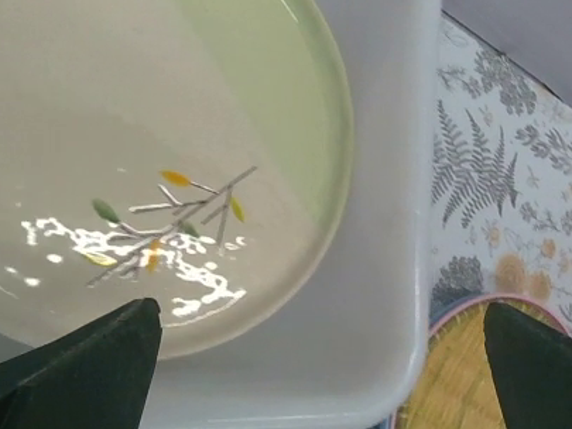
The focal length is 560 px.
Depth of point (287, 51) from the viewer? Around 28.2 cm.
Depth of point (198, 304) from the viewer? Around 25.0 cm.
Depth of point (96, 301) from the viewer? Around 23.0 cm.
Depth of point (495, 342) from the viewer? Around 13.7 cm.
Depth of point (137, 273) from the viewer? Around 23.9 cm.
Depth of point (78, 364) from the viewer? Around 10.4 cm.
